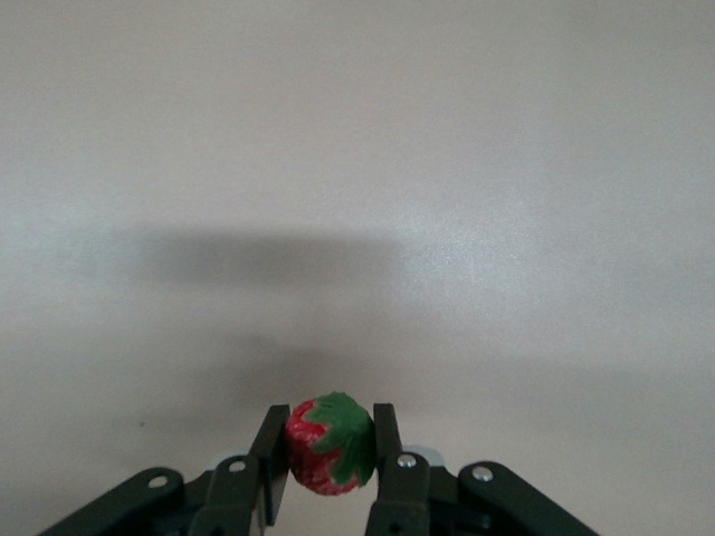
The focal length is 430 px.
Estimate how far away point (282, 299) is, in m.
0.259
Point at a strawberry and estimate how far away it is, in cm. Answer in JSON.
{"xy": [331, 444], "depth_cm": 13.4}
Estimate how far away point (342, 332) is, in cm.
25.8
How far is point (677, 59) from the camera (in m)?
0.248
